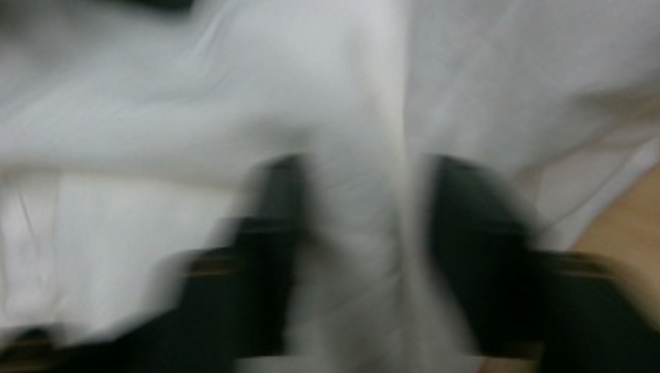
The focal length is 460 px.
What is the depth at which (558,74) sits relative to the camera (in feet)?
0.528

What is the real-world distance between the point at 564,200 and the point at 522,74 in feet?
0.159

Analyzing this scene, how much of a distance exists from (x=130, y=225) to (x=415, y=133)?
0.109m

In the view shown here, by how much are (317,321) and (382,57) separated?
103 mm

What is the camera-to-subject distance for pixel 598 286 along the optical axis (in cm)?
6.9

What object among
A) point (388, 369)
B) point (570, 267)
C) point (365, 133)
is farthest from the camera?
point (365, 133)

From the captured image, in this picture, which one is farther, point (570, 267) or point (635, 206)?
point (635, 206)

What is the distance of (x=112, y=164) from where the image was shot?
6.62 inches

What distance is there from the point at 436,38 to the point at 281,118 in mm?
65

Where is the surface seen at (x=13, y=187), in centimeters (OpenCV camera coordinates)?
(-12.0, 0.0, 16.9)

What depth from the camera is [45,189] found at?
0.554 ft

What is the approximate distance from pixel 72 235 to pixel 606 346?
0.167 m

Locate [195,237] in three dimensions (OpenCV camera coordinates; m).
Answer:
(-0.048, 0.018, 0.161)

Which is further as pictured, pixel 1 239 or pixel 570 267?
pixel 1 239

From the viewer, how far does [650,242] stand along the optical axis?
0.170m

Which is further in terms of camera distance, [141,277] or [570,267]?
[141,277]

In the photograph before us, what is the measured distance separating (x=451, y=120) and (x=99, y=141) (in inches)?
5.15

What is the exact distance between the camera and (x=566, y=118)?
16.5 cm

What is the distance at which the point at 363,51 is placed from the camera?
178 mm

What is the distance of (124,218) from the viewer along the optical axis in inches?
6.54

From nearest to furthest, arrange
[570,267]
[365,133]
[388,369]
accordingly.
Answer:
[570,267] < [388,369] < [365,133]

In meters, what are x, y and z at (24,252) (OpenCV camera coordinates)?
(-0.110, 0.024, 0.162)

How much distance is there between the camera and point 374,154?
6.46 inches
